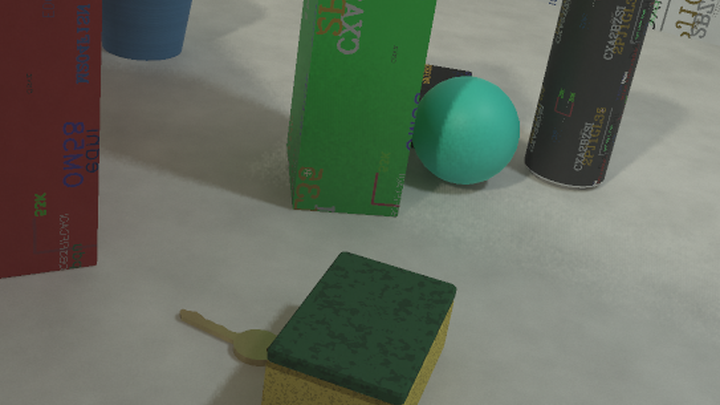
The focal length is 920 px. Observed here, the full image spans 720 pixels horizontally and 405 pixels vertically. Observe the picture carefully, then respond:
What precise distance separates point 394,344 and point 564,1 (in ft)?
0.942

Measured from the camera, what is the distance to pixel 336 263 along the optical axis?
0.414m

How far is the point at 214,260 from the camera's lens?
0.465 m

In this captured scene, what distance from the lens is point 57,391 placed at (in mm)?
365

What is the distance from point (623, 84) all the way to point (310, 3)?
20.2 cm

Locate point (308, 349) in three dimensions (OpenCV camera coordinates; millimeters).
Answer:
(-20, 56, 356)

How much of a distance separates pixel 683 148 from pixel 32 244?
0.478m

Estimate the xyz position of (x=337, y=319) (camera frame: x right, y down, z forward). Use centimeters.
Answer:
(-0.9, 4.7, 37.7)

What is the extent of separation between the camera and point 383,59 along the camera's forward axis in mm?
485

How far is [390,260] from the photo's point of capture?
0.490 metres

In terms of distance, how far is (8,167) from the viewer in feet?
1.313

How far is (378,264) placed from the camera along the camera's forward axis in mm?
418

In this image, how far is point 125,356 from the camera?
1.279 feet

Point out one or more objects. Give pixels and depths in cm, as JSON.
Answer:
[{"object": "key", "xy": [243, 341], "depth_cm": 40.5}, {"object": "can", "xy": [589, 76], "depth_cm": 56.0}, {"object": "box", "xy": [11, 37], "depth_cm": 37.4}]

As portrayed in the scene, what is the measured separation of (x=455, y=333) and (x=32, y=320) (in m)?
0.192
